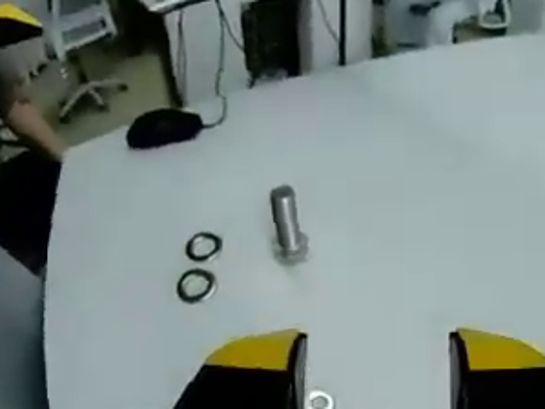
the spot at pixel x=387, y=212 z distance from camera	350 mm
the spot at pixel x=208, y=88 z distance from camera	2067 mm
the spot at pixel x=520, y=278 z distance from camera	261 mm
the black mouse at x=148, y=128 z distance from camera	498 mm
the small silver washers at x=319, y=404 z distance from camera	227 mm
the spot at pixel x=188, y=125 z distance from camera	504 mm
